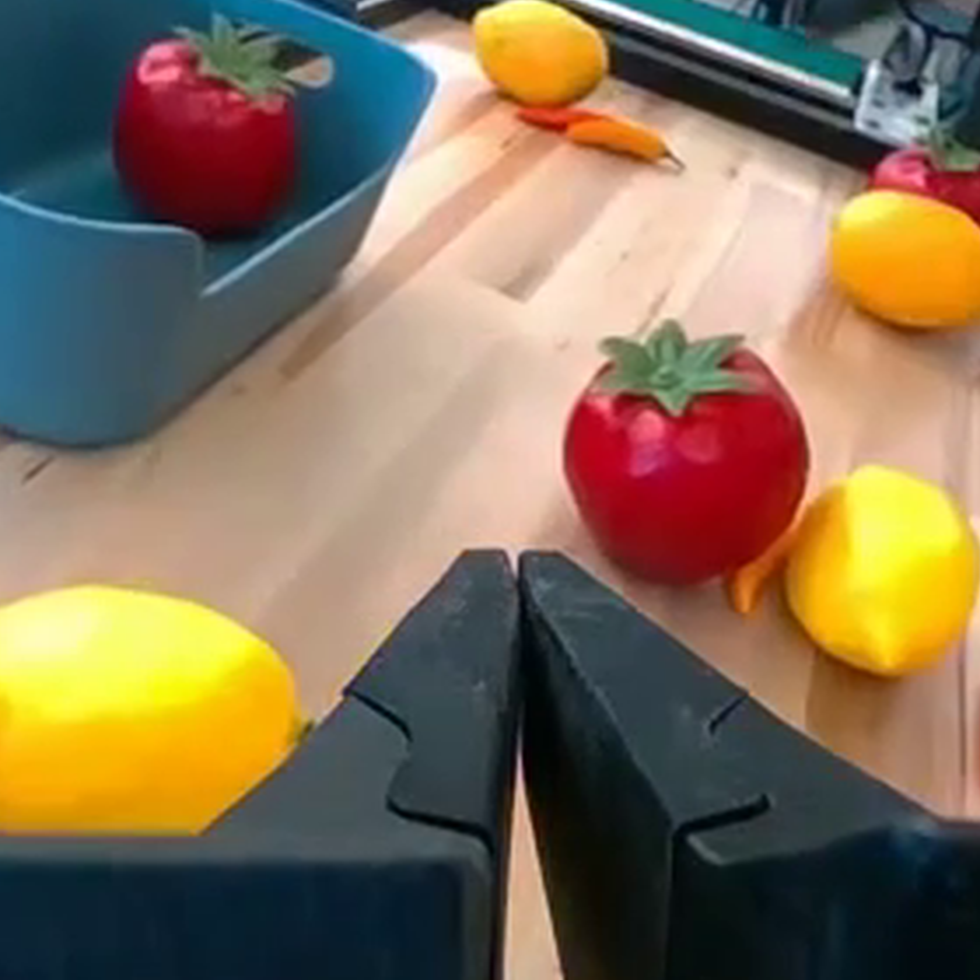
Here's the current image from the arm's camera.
Query: To stack the tomato at x=687, y=442 on top of the lemon at x=106, y=719, which way across the picture must the tomato at x=687, y=442 be moved, left or right? Format: JSON
Result: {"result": "left"}
Query: If the image centre were the origin and the x-axis pointed left, would the lemon at x=106, y=719's x value be positive or negative? Format: JSON
Result: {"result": "positive"}
Query: Which side edge, left or right, would the tomato at x=687, y=442 leave the frame through if it took the longest horizontal path out? Format: JSON
Result: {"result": "left"}
Query: If the lemon at x=106, y=719 and the big red fruit at x=208, y=110 were slid sideways until both sat on one line of sight from the camera, which would block the view of the other, the big red fruit at x=208, y=110 or the lemon at x=106, y=719? Format: JSON
Result: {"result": "the lemon"}
